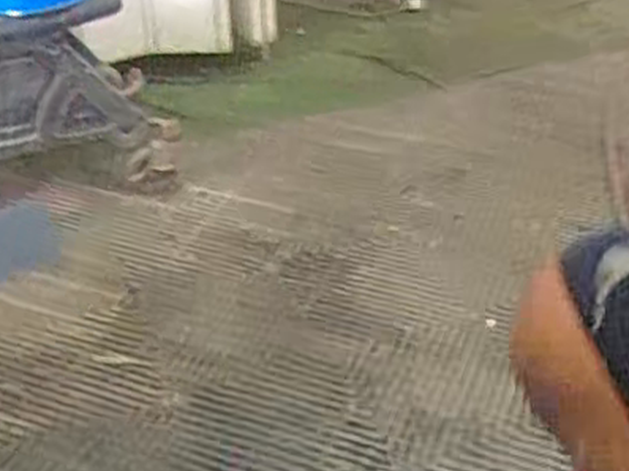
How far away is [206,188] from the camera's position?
149.6 cm

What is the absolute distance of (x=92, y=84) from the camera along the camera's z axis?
138.2 cm

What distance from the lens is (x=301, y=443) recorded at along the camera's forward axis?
42.01 inches

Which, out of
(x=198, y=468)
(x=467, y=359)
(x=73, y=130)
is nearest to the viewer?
(x=198, y=468)

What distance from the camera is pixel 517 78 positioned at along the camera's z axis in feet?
6.15

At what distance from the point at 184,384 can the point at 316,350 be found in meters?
0.17

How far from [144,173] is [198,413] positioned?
50.0 centimetres

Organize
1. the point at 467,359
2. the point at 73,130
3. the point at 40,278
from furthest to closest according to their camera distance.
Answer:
the point at 73,130
the point at 40,278
the point at 467,359

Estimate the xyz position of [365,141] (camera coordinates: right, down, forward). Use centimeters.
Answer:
(9.2, -17.0, 167.5)

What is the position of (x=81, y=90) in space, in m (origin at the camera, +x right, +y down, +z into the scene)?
(-0.354, -0.219, 1.393)

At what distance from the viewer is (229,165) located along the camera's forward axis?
4.954 ft

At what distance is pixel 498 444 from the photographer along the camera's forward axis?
1058 mm

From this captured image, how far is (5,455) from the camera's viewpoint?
3.508 ft

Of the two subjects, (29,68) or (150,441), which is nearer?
(150,441)

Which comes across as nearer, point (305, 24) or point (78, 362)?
point (78, 362)

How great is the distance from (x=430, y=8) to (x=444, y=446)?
1577 mm

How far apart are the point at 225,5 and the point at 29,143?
0.74 metres

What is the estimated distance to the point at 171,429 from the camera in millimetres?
1084

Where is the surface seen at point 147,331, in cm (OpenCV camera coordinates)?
(-21.8, 12.3, 122.7)

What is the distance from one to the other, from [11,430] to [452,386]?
517 mm

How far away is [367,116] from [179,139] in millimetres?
400

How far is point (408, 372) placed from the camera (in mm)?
1155

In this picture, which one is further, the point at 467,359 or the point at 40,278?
the point at 40,278
